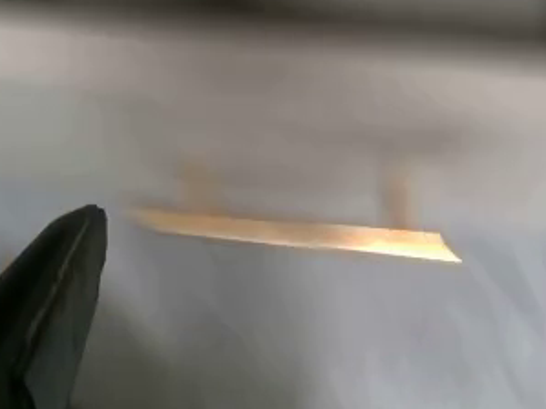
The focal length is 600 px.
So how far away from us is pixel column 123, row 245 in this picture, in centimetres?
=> Around 66.2 centimetres.
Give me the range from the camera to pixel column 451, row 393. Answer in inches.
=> I'd estimate 24.4 inches.
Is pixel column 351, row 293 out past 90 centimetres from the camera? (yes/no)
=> no
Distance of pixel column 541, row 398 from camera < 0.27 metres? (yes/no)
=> no
